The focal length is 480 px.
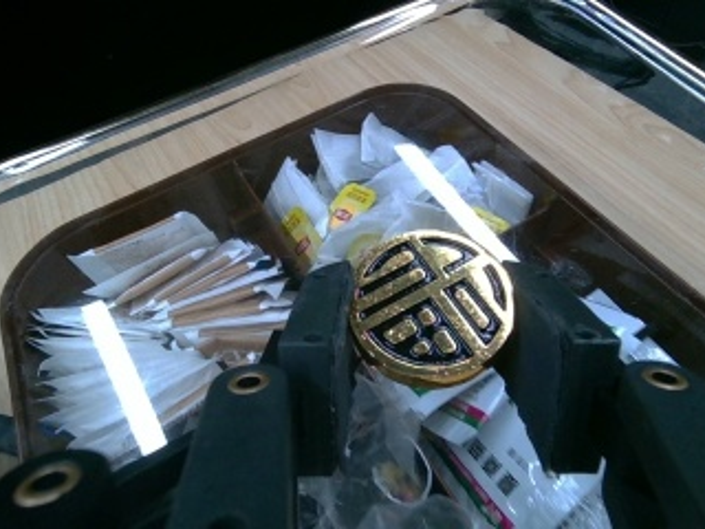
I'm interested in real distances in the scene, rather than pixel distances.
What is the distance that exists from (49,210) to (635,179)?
0.407 metres

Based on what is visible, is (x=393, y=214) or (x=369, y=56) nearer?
(x=393, y=214)

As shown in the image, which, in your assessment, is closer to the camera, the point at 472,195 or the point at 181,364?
the point at 181,364

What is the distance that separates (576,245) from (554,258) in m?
0.018

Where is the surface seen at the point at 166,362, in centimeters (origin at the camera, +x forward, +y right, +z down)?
(21.0, -7.9, 4.2)

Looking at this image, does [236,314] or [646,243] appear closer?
[236,314]

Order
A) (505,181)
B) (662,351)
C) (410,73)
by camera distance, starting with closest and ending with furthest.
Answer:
(662,351), (505,181), (410,73)

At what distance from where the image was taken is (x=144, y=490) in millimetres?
63

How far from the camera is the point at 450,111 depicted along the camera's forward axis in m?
0.278

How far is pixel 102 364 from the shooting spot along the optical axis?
0.709ft

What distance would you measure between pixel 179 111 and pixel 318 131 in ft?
0.607

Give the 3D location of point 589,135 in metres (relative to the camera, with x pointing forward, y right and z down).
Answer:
(0.332, 0.170, -0.093)

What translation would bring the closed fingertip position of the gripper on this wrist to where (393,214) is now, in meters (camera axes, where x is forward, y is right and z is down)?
(0.129, 0.004, -0.031)

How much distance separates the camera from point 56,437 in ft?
0.643

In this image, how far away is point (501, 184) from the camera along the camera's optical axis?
0.251m

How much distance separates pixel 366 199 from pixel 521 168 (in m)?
0.083

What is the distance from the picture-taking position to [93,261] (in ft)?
0.841

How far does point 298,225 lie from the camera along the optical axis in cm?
25.9

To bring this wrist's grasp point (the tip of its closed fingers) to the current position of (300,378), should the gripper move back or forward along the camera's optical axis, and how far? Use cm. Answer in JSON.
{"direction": "back", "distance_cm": 3.9}

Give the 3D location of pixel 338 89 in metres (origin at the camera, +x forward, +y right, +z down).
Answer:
(0.401, -0.011, -0.146)

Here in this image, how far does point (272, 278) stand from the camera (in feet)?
0.808

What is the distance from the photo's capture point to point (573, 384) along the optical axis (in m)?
0.069

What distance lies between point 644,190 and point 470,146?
127 millimetres

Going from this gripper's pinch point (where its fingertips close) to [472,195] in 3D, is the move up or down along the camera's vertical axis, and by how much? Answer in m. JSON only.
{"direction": "up", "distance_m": 0.044}

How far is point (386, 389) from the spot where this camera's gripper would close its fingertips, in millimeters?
88

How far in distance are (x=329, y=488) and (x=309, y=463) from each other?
4.34 inches

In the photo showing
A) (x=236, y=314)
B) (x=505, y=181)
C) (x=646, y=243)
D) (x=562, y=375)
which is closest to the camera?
(x=562, y=375)
